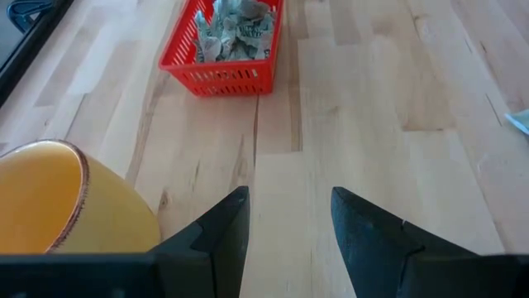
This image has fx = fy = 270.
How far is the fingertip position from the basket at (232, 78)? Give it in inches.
About 7.0 inches.

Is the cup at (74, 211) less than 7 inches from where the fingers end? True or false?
True.

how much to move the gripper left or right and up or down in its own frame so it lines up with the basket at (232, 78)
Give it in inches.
1.7 inches to the left and 1.3 inches up.

